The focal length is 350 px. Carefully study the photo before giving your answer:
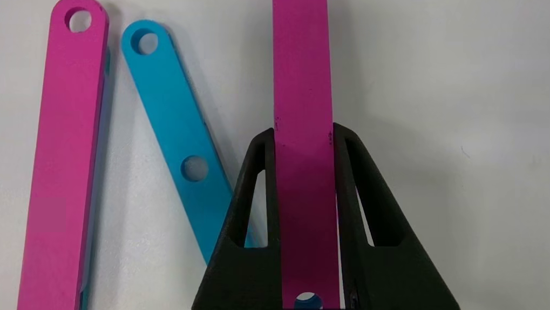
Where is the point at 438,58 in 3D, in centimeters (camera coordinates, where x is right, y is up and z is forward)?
(6.5, 3.9, 14.0)

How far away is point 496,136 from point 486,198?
0.99 inches

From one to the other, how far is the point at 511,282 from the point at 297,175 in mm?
95

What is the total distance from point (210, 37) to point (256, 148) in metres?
0.051

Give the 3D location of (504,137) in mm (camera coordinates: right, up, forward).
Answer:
(91, 7, 138)

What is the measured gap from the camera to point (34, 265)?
123 millimetres

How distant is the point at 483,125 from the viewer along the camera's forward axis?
13.9cm

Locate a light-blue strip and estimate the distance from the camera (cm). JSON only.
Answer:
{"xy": [173, 134], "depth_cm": 13.0}

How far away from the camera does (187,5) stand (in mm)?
139

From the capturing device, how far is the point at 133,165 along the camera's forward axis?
0.135m

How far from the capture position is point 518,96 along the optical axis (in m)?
0.140

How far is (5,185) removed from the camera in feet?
0.444

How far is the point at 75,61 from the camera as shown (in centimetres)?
12.5

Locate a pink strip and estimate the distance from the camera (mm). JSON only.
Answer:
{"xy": [303, 90], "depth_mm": 124}

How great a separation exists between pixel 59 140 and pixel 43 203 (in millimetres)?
22

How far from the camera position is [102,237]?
0.134 m
